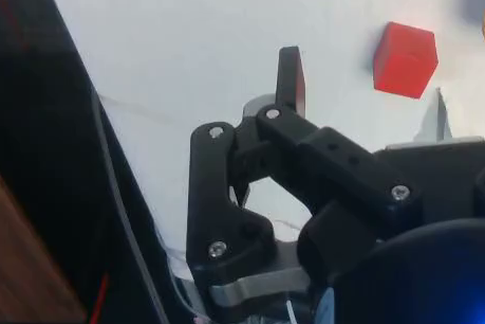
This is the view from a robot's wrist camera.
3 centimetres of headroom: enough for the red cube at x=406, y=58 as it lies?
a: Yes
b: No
b
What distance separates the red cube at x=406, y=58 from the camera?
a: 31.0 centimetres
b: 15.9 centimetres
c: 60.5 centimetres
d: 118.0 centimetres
c
